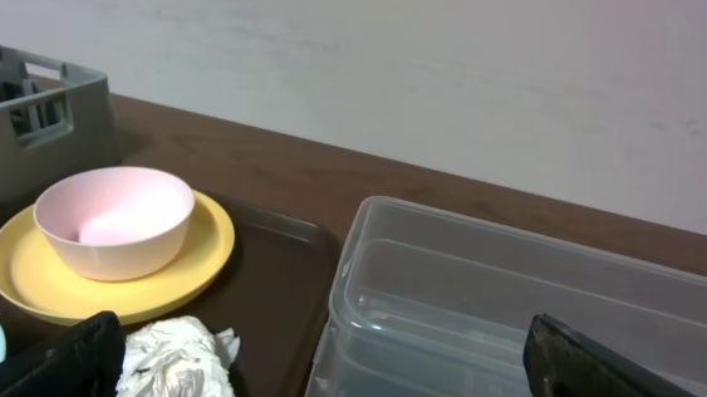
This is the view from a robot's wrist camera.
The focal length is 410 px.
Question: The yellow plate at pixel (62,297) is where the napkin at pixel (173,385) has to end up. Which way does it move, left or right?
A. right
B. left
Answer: B

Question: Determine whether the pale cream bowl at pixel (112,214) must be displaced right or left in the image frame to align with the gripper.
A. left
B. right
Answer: B

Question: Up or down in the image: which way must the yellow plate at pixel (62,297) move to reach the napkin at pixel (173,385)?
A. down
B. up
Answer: A

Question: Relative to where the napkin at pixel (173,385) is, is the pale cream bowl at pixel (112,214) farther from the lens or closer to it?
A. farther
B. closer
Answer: A

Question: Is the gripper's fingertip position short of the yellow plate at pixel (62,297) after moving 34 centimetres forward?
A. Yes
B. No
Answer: B

